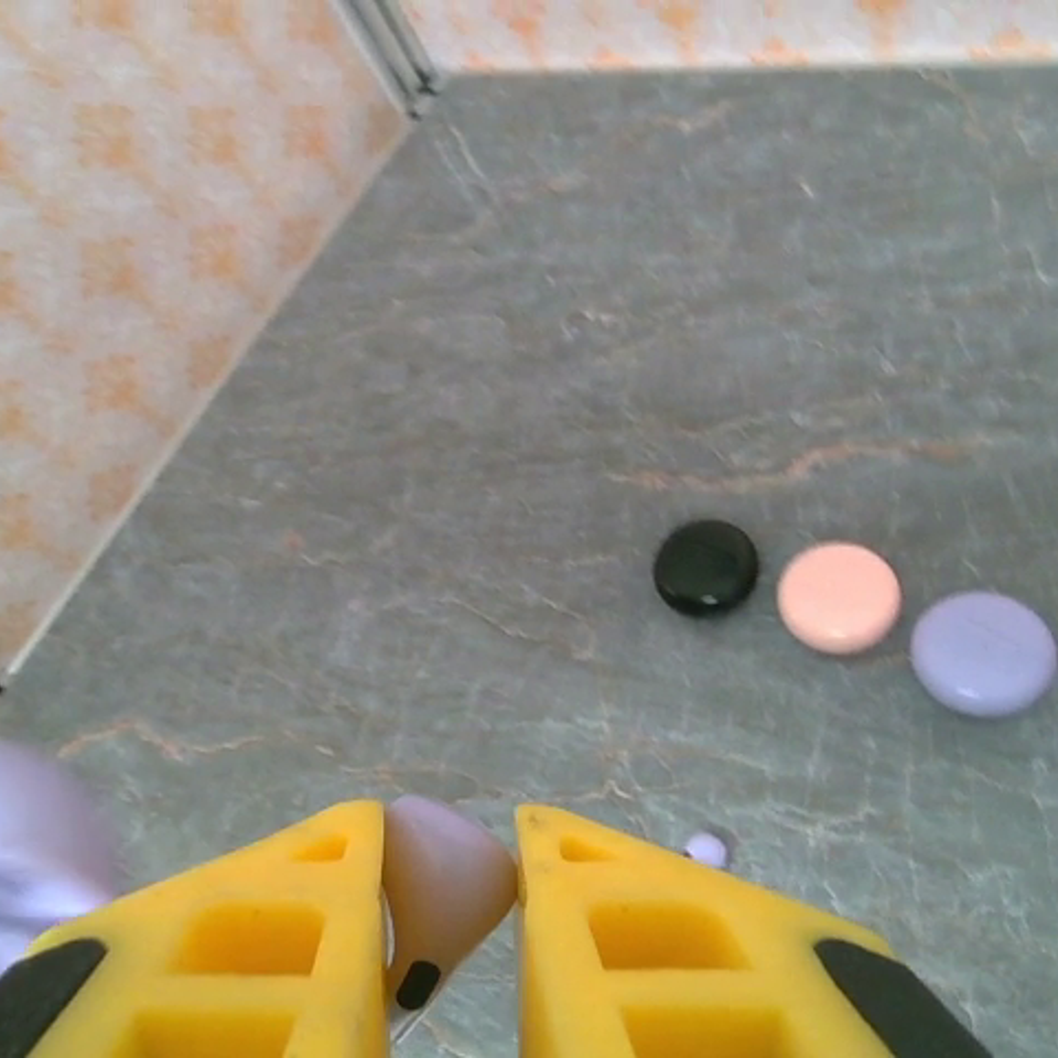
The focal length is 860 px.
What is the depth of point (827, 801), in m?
0.347
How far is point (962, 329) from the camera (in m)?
0.418
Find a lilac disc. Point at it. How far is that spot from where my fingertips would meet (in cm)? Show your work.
Where the fingertips would meet: at (459, 845), depth: about 9.3 cm
Lilac disc: at (984, 649), depth: about 33.1 cm
Ahead = object depth - fingertip depth = 33.1 - 9.3 = 23.8 cm
Right of the fingertips: about 20.4 cm
Down from the fingertips: about 1.4 cm
Distance = sqrt(ahead^2 + right^2 + down^2) = sqrt(23.8^2 + 20.4^2 + 1.4^2) = 31.4 cm
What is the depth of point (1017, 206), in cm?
43.7
